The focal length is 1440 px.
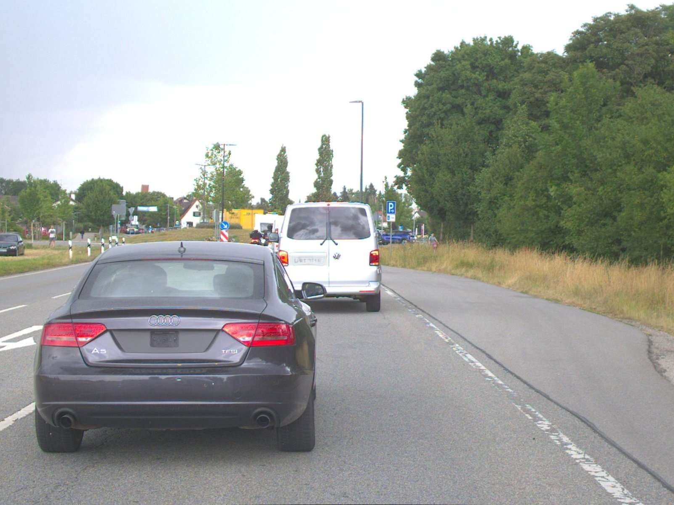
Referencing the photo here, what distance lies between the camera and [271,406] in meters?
8.57

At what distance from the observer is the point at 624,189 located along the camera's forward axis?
4897 cm

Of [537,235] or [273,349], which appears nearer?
[273,349]

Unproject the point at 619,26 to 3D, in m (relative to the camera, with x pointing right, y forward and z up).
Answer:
(14.41, 73.39, 11.46)

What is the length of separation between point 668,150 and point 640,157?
17.2ft

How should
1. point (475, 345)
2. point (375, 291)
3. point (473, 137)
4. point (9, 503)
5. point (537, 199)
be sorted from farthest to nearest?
point (473, 137) → point (537, 199) → point (375, 291) → point (475, 345) → point (9, 503)

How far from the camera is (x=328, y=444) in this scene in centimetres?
1018

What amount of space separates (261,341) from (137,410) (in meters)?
0.84

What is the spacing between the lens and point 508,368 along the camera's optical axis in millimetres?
15659

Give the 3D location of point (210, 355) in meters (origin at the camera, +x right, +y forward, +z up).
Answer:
(-0.76, 8.65, -0.61)

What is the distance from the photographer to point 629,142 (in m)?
47.8

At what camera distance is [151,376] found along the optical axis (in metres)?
8.57

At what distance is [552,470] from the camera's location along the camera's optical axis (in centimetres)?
914

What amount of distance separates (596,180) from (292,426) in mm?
43763

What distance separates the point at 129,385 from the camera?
27.9 feet

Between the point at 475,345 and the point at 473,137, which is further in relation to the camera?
the point at 473,137

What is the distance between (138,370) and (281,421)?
0.90 meters

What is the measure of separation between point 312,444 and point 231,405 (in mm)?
790

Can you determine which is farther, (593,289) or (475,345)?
(593,289)

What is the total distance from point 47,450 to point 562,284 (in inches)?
1182

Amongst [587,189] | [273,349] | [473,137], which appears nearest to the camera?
[273,349]

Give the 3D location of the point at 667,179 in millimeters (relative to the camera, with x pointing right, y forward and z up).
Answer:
(9744, 42552, 2161)

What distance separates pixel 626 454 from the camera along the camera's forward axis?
985cm
